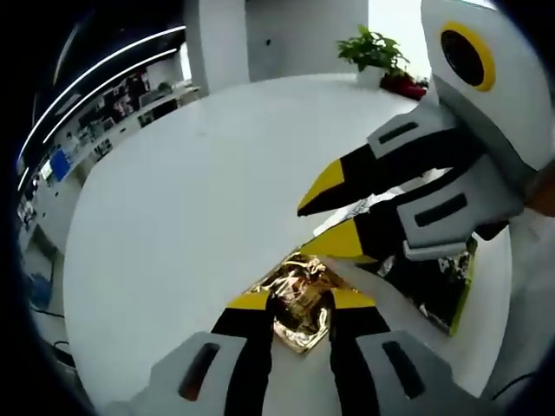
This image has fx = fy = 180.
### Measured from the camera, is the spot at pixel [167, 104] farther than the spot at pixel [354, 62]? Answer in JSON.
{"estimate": true}

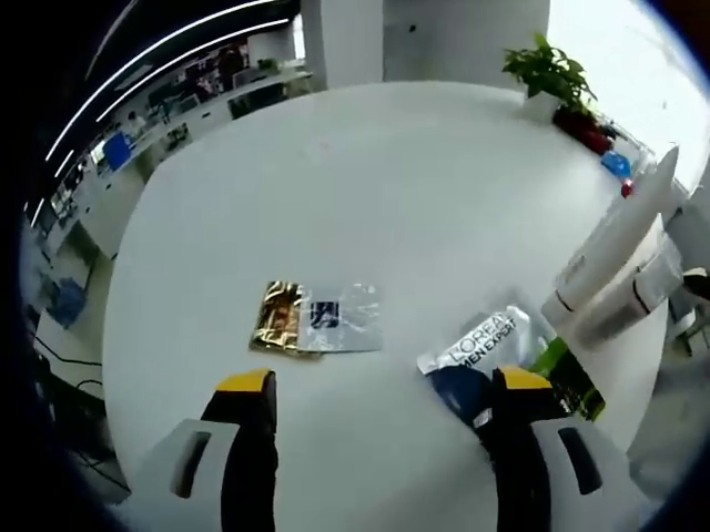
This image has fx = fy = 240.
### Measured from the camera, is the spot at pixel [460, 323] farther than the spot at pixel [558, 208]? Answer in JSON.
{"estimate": false}

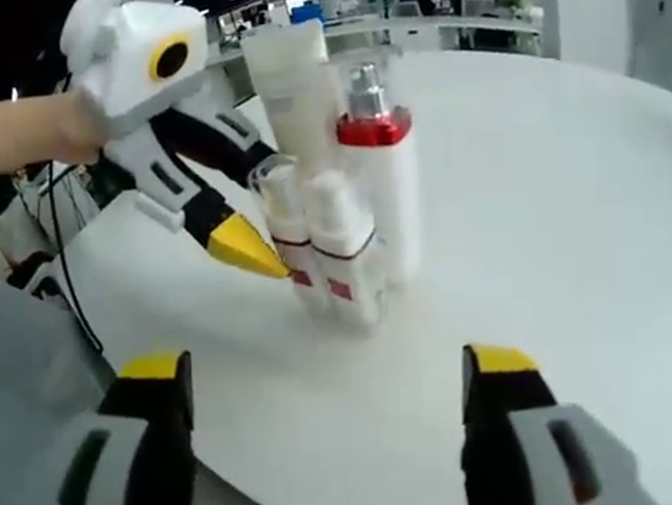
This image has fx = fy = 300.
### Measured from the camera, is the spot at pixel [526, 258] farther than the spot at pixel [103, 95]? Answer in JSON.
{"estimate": true}

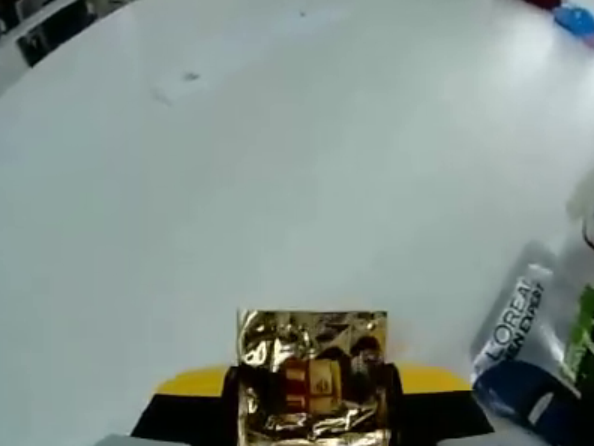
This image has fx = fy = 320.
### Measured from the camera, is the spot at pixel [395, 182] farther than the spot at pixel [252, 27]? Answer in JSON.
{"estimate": false}

